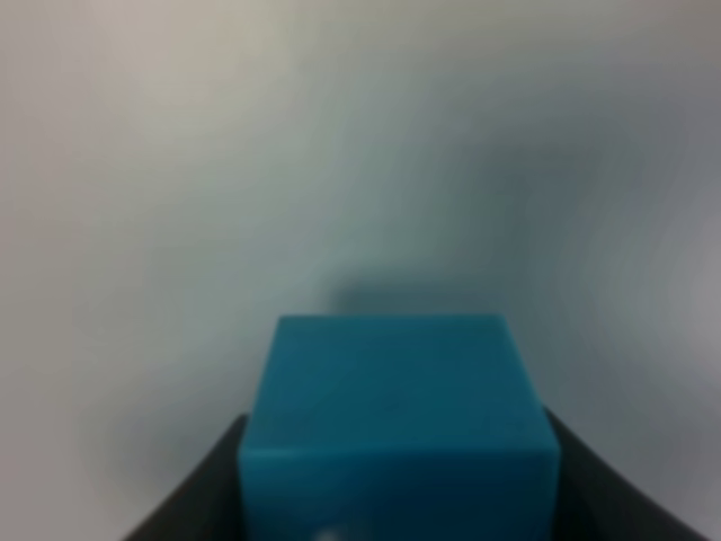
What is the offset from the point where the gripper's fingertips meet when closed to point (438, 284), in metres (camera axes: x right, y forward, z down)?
(0.016, 0.049, -0.027)

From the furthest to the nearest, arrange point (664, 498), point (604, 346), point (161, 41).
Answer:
1. point (604, 346)
2. point (161, 41)
3. point (664, 498)

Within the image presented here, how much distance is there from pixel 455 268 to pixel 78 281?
90 mm

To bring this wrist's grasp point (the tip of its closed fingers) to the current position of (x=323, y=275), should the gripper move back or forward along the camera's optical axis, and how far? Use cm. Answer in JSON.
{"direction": "forward", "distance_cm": 4.6}

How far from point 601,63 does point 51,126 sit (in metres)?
0.12

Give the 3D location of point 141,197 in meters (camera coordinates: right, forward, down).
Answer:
(-0.051, 0.158, -0.017)

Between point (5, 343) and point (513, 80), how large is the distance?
134 millimetres

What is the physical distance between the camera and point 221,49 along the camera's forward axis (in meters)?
0.15

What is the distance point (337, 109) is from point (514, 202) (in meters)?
0.05

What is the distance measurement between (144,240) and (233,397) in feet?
0.14

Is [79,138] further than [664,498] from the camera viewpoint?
Yes

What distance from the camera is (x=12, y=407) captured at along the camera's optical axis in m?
0.17

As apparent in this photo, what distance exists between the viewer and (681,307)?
0.17m

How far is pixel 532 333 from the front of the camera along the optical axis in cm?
17.4

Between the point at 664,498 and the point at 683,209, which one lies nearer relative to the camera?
the point at 664,498

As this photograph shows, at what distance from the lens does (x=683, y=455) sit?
9.6 centimetres

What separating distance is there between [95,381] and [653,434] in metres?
0.13

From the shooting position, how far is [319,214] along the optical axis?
16.2 cm

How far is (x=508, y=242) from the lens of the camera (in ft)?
0.55

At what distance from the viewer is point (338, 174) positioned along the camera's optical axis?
0.16 metres

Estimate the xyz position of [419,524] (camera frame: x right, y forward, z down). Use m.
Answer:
(0.008, 0.101, 0.037)

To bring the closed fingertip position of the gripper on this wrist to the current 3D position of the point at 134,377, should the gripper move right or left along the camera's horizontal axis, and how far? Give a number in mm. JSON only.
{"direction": "left", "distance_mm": 58}

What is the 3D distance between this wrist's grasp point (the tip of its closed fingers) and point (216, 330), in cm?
6.3

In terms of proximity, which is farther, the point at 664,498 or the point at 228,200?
the point at 228,200

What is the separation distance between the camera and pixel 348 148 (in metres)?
0.16

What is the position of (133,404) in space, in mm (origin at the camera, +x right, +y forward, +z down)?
(-56, 170, 33)

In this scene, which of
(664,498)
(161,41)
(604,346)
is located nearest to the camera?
(664,498)
